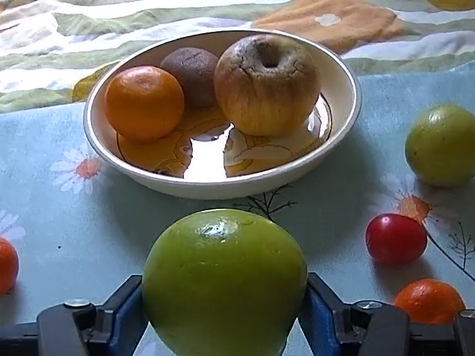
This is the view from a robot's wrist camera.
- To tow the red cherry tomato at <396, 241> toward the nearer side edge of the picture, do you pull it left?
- no
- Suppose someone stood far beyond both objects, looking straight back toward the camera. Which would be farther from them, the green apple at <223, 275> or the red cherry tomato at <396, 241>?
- the green apple
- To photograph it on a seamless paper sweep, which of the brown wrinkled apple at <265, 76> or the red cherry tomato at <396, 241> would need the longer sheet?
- the brown wrinkled apple
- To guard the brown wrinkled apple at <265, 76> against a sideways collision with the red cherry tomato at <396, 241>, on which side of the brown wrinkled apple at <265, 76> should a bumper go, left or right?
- right
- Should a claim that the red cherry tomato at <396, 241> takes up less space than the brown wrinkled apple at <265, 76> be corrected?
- no
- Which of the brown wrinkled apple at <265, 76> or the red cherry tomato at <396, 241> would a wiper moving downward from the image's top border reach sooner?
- the brown wrinkled apple
